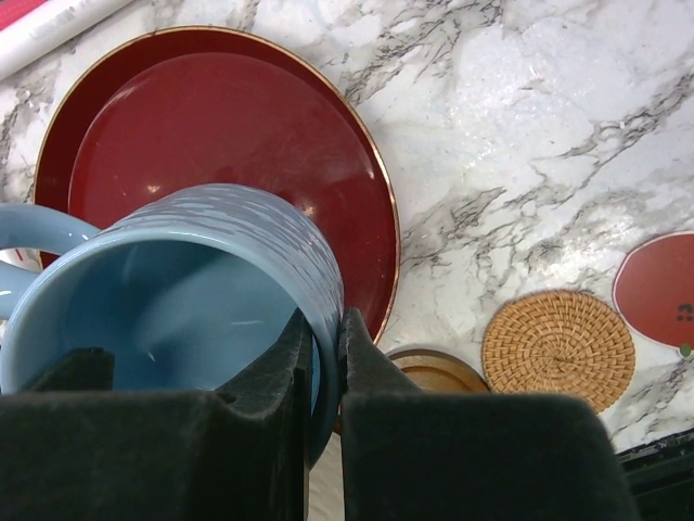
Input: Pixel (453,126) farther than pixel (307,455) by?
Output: 18.8 cm
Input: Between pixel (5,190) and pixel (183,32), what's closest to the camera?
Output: Pixel (183,32)
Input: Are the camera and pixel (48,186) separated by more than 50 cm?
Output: Nope
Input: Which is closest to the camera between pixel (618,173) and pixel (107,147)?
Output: Pixel (618,173)
